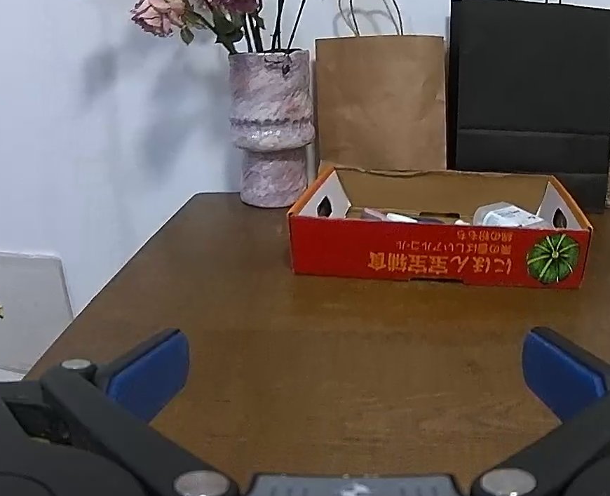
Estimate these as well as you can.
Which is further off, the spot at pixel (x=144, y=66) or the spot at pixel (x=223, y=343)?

The spot at pixel (x=144, y=66).

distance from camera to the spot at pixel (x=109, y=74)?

About 86.3 cm.

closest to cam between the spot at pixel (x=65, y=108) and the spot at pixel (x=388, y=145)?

The spot at pixel (x=388, y=145).

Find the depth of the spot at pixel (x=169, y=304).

About 52.1 cm.

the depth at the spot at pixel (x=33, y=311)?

About 107.3 cm.

